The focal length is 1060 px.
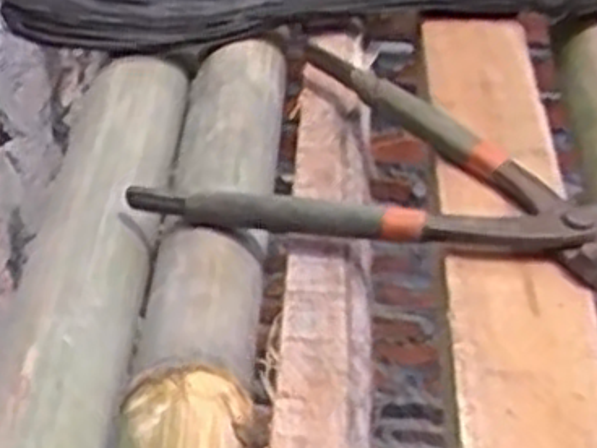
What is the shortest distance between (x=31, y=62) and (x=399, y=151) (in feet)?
2.09

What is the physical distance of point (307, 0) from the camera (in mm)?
637

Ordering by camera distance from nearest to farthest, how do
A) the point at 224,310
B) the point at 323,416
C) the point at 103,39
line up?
the point at 323,416 → the point at 224,310 → the point at 103,39

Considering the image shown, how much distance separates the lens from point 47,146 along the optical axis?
118.0cm

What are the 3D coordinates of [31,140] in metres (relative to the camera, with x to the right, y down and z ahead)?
(-0.280, -0.088, 1.101)

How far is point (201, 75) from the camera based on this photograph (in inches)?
23.67

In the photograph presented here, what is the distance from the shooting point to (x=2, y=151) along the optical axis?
1024 millimetres

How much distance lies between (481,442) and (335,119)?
0.764 ft

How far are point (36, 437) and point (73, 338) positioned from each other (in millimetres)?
55

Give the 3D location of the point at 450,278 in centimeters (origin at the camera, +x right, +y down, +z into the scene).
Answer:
(6.3, 2.3, 45.9)

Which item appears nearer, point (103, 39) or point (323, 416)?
point (323, 416)

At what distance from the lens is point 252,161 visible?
53.1cm

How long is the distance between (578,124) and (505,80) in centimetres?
5.5

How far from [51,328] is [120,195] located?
0.292ft

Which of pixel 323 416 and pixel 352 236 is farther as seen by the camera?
pixel 352 236

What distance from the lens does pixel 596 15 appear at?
0.64 meters

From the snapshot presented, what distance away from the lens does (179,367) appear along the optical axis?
1.339 feet

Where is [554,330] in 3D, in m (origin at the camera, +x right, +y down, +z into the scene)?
(0.099, 0.042, 0.428)

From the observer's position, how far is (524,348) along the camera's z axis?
16.49 inches

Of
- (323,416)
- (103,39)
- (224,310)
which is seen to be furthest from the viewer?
(103,39)

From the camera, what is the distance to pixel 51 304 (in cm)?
43.7

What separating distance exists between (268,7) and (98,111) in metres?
0.14

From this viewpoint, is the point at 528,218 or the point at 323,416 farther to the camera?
the point at 528,218
